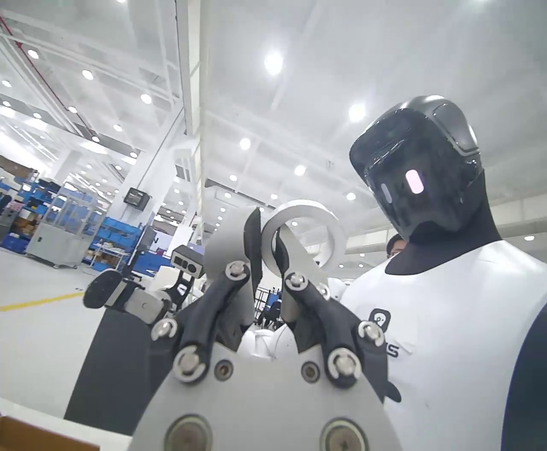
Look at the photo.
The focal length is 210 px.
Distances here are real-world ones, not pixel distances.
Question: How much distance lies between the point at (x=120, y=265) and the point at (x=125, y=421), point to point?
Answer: 5.225 metres

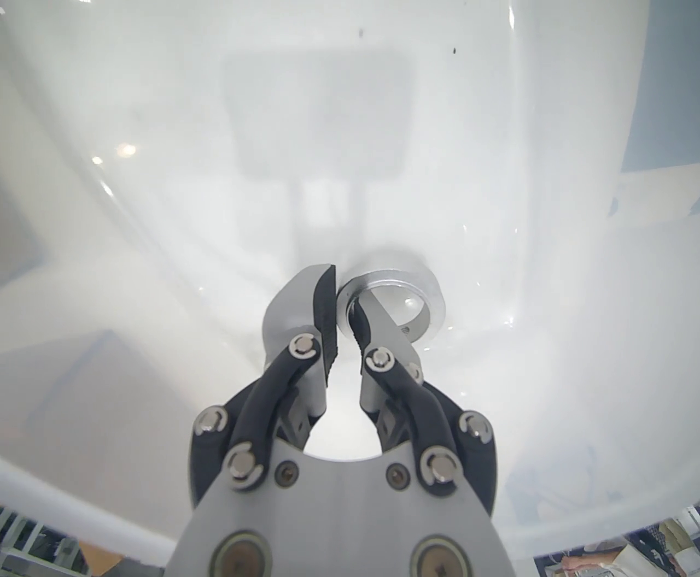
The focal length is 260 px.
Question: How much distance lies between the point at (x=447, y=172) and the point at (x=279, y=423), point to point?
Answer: 0.112 metres

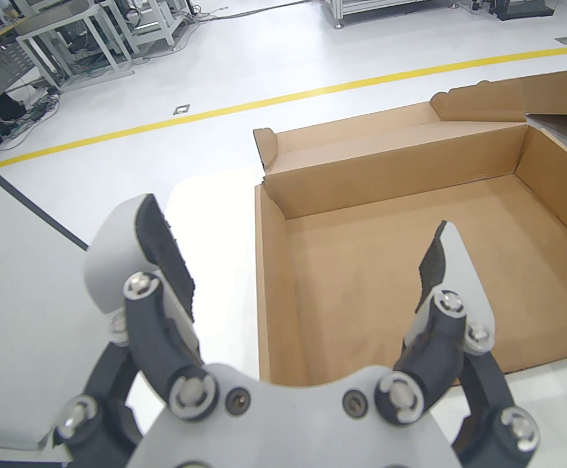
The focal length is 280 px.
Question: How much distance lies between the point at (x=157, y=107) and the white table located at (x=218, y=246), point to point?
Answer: 2.365 metres

